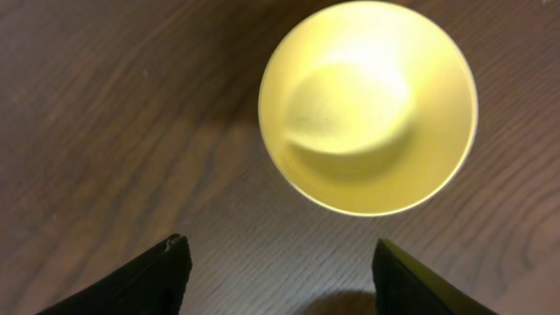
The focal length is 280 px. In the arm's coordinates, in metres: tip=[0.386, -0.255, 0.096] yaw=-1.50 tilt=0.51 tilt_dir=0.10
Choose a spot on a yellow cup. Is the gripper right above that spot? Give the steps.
Yellow cup: pixel (368, 108)
Where the gripper would land: (280, 217)
Error right in the image ≈ 0.063 m
Error up in the image ≈ 0.078 m
Image right, in the arm's axes = (cos(yaw), sin(yaw)) = (cos(-1.50), sin(-1.50)) = (0.071, -0.997)
Image up, in the arm's axes = (-sin(yaw), cos(yaw)) = (0.997, 0.071)
Move = error right * image right + error up * image up = 0.063 * (0.071, -0.997) + 0.078 * (0.997, 0.071) = (0.082, -0.057) m
Target = tip + move = (0.386, -0.255) + (0.082, -0.057) = (0.468, -0.312) m
Distance to move = sqrt(0.082^2 + (-0.057)^2) = 0.100 m
Lined up (within 0.02 m)? 0.100 >= 0.02, so no
